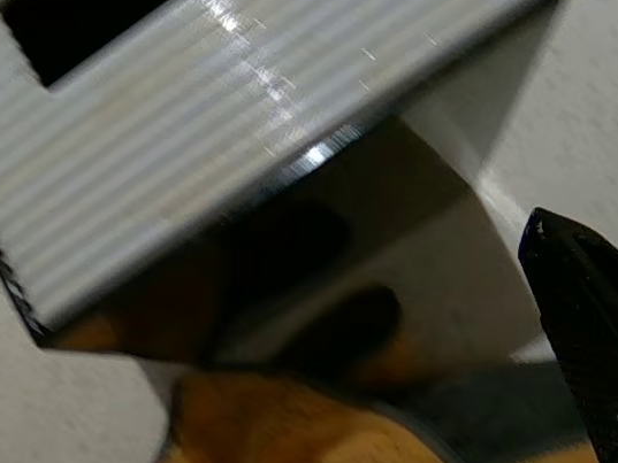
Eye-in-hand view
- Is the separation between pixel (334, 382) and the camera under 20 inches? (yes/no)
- Yes.
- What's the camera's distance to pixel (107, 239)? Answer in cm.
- About 16.1 centimeters.
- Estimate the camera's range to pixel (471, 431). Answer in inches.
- About 11.1 inches.
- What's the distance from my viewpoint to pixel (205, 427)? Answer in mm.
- About 281 millimeters.
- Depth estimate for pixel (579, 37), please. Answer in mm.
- About 325 millimeters.
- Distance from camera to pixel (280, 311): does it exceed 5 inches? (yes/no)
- Yes.
